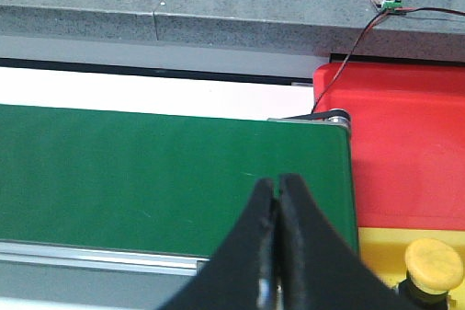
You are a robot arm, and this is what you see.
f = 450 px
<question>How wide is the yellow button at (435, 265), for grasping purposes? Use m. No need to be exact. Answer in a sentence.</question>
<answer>That'd be about 0.04m.</answer>
